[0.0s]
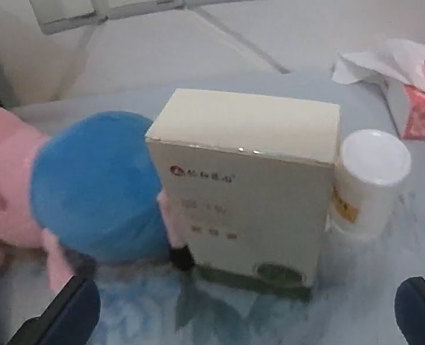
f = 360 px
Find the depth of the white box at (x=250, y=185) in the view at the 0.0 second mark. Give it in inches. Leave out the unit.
5.7
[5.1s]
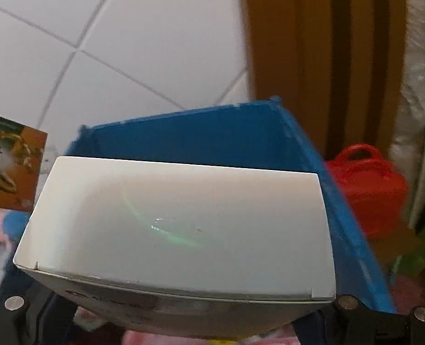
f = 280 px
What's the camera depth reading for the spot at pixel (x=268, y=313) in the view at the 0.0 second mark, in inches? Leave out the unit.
8.8
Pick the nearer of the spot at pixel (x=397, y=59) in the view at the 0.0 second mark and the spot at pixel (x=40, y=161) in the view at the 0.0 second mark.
spot at pixel (x=40, y=161) in the view at the 0.0 second mark
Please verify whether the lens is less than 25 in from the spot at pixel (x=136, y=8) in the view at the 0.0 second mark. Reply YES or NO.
YES.
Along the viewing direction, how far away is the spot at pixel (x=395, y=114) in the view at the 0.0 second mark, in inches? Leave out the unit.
12.0
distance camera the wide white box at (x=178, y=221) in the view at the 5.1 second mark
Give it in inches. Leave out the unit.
2.6
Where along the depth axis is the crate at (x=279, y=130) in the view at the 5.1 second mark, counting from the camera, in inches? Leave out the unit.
19.4
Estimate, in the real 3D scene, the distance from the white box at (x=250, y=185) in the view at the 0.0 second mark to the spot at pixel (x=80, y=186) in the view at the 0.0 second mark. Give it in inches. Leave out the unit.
4.4
